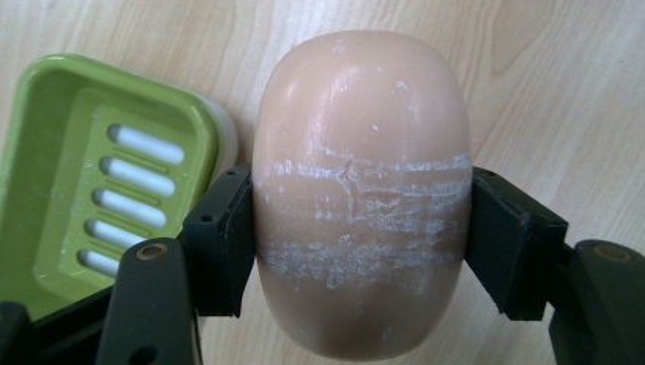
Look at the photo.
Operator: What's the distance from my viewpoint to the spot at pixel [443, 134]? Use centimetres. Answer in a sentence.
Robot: The camera sees the spot at pixel [443, 134] at a depth of 7.3 centimetres.
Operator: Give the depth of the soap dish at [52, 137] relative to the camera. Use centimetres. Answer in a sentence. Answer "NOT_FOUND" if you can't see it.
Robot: The z-distance from the camera to the soap dish at [52, 137] is 15.7 centimetres.
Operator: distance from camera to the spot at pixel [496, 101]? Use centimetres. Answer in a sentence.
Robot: The spot at pixel [496, 101] sits 15.2 centimetres from the camera.
